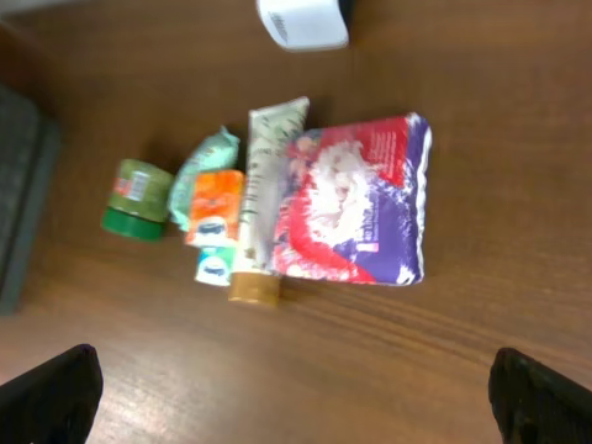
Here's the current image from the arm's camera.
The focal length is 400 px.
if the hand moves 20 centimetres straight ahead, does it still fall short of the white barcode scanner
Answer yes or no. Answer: yes
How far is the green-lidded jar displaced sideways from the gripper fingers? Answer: 18 centimetres left
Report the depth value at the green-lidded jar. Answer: about 45 centimetres
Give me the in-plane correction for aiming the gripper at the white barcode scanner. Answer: 1 centimetre right and 9 centimetres up
